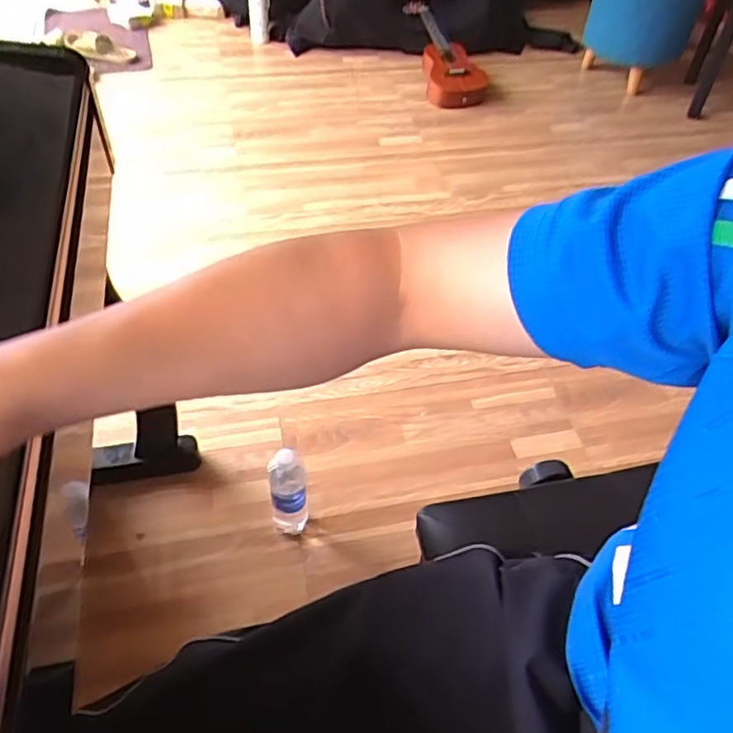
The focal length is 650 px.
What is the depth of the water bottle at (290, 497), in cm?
111.6
